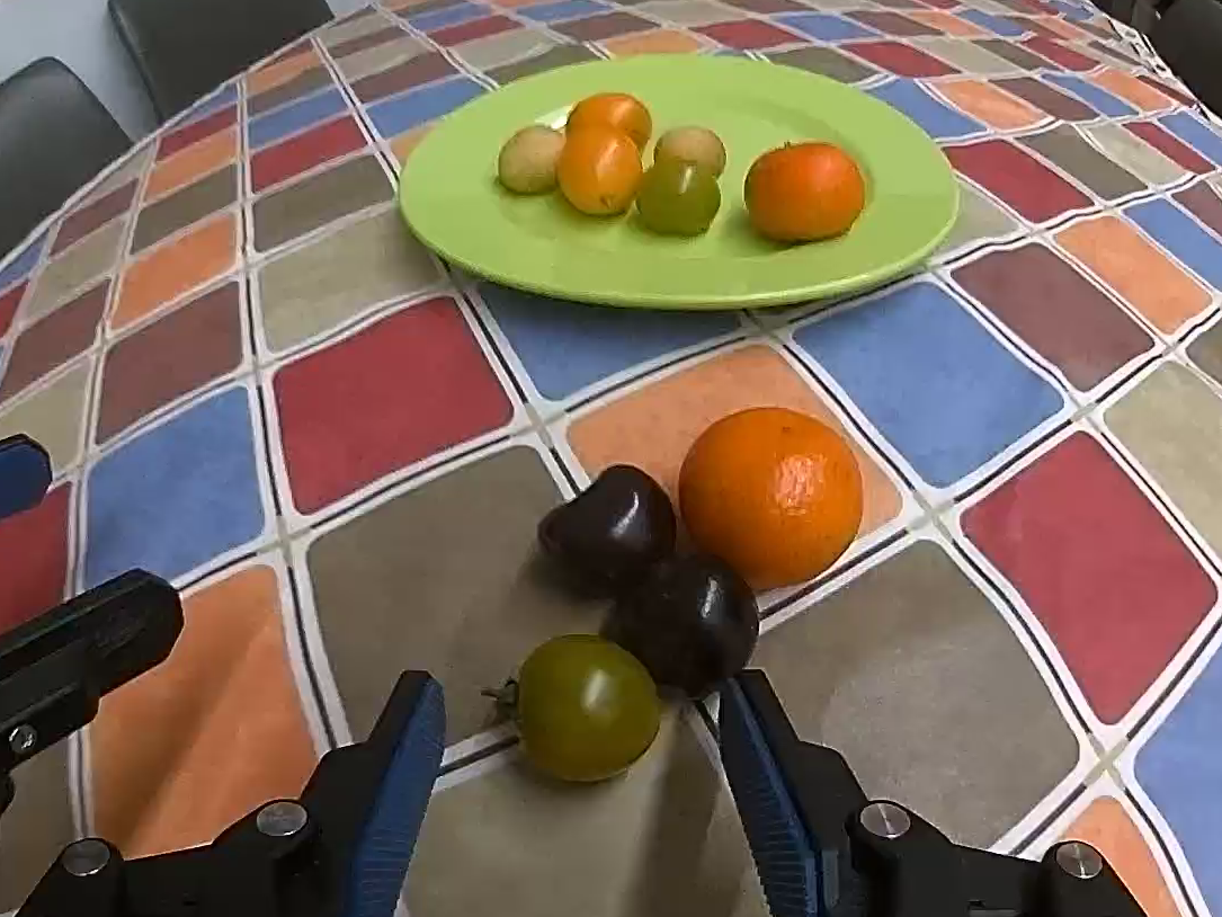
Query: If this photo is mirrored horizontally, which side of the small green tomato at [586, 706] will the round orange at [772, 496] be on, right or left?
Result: left
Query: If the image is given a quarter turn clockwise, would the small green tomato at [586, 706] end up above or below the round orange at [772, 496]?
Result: above
